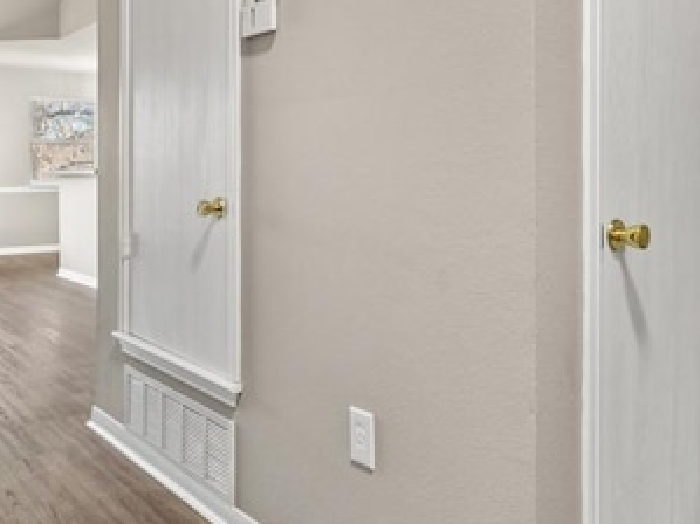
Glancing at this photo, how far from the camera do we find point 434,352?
1441 millimetres

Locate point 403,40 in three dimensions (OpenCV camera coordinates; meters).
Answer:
(0.12, -0.48, 1.42)

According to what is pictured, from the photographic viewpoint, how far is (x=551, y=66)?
1.23 metres

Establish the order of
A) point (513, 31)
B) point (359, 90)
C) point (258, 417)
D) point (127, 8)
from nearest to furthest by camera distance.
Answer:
point (513, 31) → point (359, 90) → point (258, 417) → point (127, 8)

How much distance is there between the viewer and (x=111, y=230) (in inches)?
109

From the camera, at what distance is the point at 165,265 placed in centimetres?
240

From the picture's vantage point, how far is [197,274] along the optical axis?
221cm

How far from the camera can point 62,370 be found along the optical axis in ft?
12.6

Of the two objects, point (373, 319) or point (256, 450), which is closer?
point (373, 319)

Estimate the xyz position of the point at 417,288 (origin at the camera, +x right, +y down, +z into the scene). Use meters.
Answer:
(0.14, 0.05, 1.46)

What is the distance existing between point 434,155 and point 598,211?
349mm

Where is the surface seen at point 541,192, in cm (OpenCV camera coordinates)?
(36, -13, 124)

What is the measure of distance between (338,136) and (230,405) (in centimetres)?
94

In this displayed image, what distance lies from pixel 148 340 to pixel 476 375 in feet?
5.00

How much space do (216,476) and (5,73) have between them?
839 cm

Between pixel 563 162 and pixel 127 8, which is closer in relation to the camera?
pixel 563 162

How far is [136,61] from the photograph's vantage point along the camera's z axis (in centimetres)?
250

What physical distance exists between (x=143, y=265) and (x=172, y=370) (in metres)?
0.44

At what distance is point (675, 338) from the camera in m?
1.64

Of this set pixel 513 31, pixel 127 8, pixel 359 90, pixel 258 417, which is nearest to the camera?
pixel 513 31

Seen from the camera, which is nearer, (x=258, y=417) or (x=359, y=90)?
(x=359, y=90)

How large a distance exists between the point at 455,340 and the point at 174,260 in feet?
4.16

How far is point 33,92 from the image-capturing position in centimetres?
901
